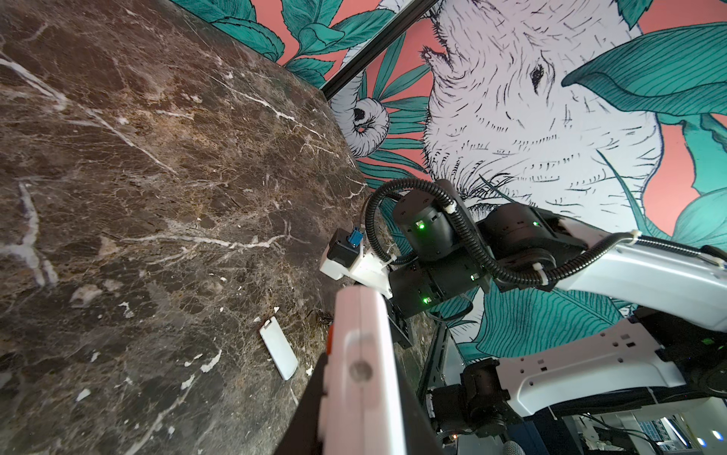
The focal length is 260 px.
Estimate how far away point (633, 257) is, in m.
0.241
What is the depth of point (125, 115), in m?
0.254
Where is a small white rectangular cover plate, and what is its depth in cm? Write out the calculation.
Pixel: (271, 332)
Opposite edges: (265, 322), (292, 374)
Apparent span = sqrt((292 - 265)^2 + (374 - 322)^2) = 59 px
Real span ≈ 6.2 cm
Distance = focal length * real span / apparent span = 260 * 6.2 / 59 = 27.3 cm
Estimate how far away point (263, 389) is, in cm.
25.0
